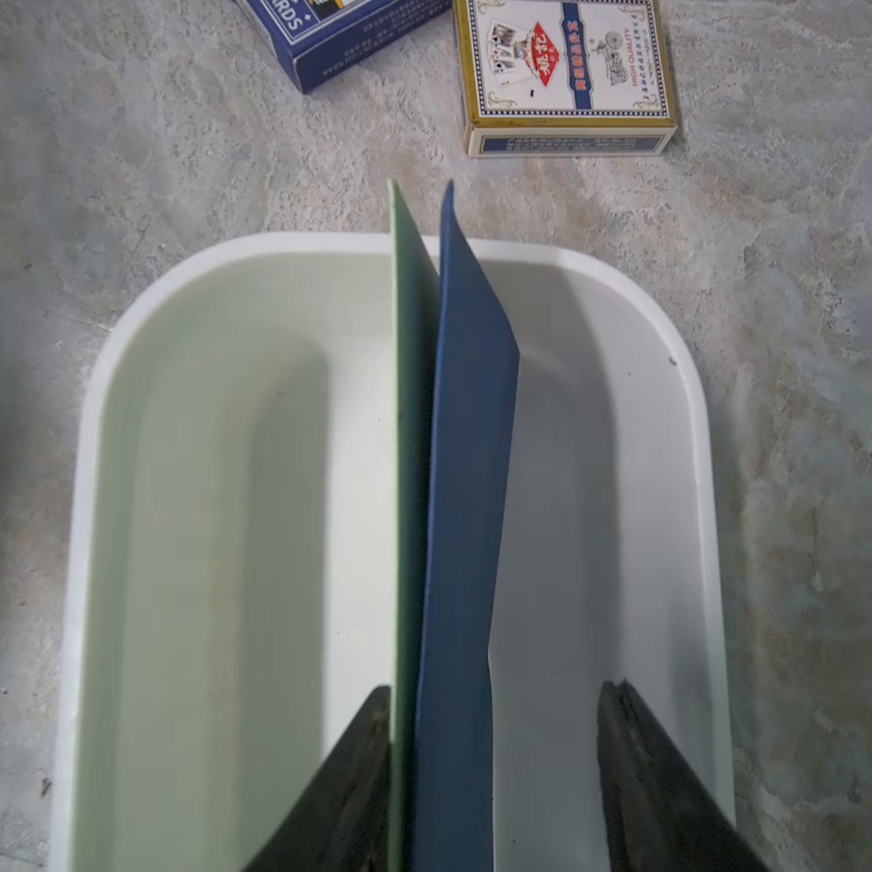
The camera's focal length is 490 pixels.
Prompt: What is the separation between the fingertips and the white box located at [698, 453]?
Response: about 9.1 centimetres

